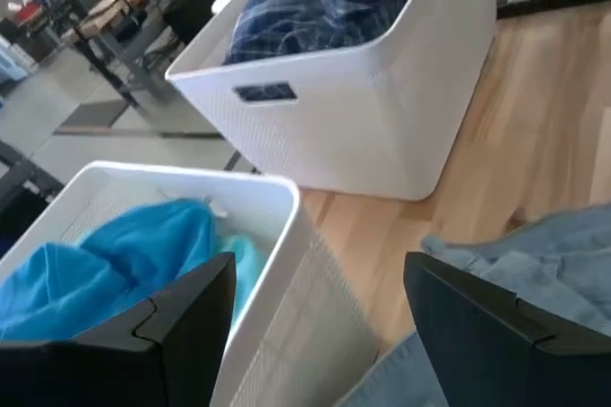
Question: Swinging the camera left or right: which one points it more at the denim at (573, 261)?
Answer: right

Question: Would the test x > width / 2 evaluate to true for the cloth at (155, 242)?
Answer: no

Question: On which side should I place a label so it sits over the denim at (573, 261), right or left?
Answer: right

